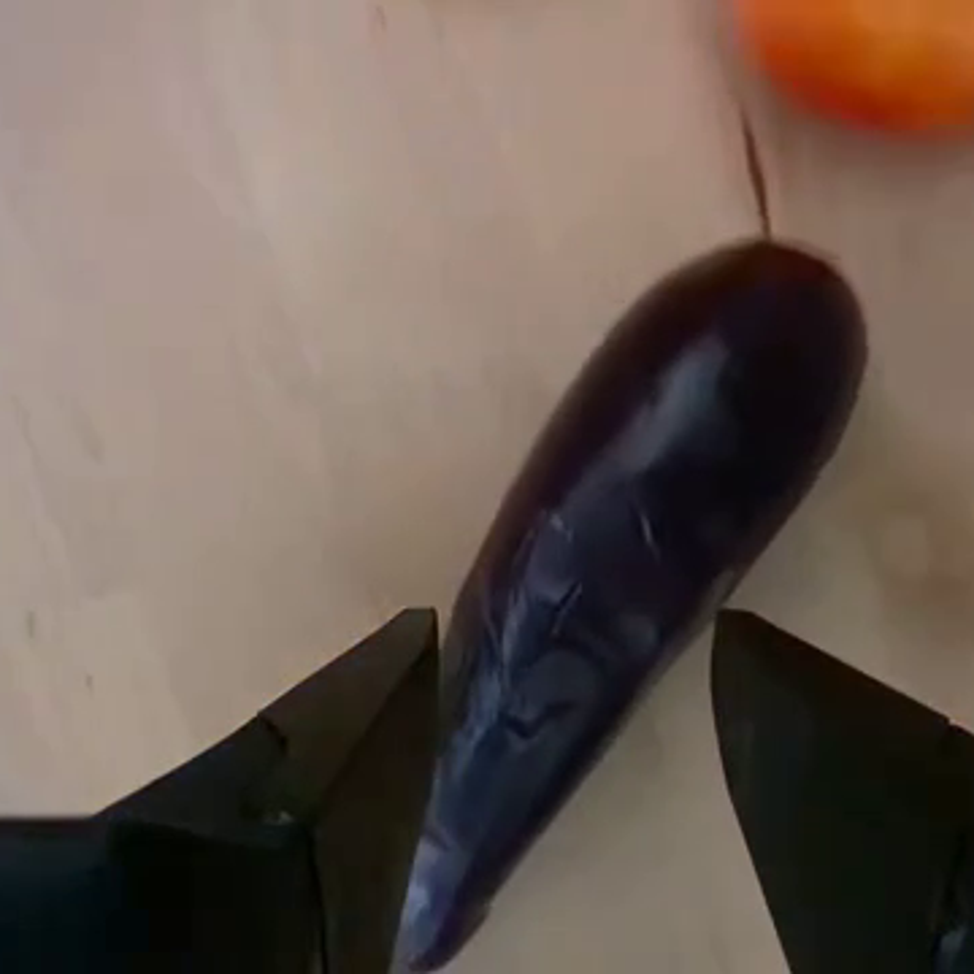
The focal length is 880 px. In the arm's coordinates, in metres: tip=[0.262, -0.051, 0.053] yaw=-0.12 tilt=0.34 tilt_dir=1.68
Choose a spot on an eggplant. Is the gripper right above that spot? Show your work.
Eggplant: at (645, 553)
Going straight down, the gripper lands at: (582, 616)
Gap right in the image ≈ 0.010 m
Gap up in the image ≈ 0.010 m
Image right, in the arm's axes = (cos(yaw), sin(yaw)) = (cos(-0.12), sin(-0.12)) = (0.993, -0.120)
Image up, in the arm's axes = (-sin(yaw), cos(yaw)) = (0.120, 0.993)
Move = gap right × image right + gap up × image up = 0.010 × (0.993, -0.120) + 0.010 × (0.120, 0.993) = (0.011, 0.009) m
Goal = tip + move = (0.262, -0.051) + (0.011, 0.009) = (0.273, -0.042) m
Length of the move = √(0.011² + 0.009²) = 0.014 m
Lined up (within 0.02 m)? 0.014 < 0.02, so yes
